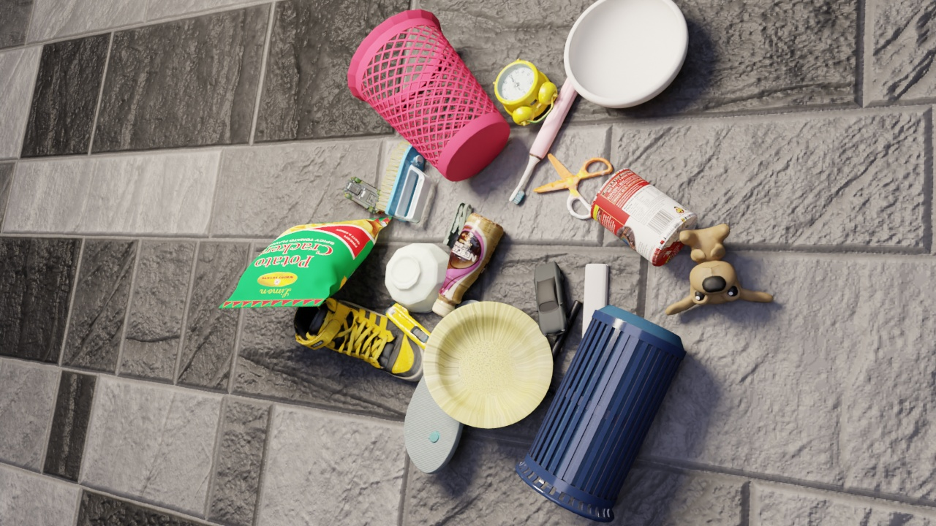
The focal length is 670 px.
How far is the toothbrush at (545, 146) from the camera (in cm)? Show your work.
Opposite edges: (572, 84), (512, 202)
Real size across the line of sight ≈ 20.5 cm
Size in pixels = √((572 − 512)² + (202 − 84)²) = 132 px
Depth = focal length × real size ÷ size in pixels = 670 × 20.5 ÷ 132 = 104.1 cm
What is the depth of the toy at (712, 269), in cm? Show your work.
Opposite edges: (678, 301), (772, 301)
Real size across the line of sight ≈ 12.2 cm
Size in pixels = 772 − 678 = 94 px
Depth = focal length × real size ÷ size in pixels = 670 × 12.2 ÷ 94 = 87.0 cm
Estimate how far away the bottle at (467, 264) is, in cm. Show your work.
Opposite edges: (488, 219), (438, 314)
Real size across the line of sight ≈ 16.8 cm
Size in pixels = √((488 − 438)² + (314 − 219)²) = 107 px
Depth = focal length × real size ÷ size in pixels = 670 × 16.8 ÷ 107 = 105.2 cm
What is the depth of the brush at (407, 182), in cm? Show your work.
Opposite edges: (411, 144), (387, 215)
Real size across the line of sight ≈ 12.4 cm
Size in pixels = √((411 − 387)² + (215 − 144)²) = 75 px
Depth = focal length × real size ÷ size in pixels = 670 × 12.4 ÷ 75 = 110.8 cm
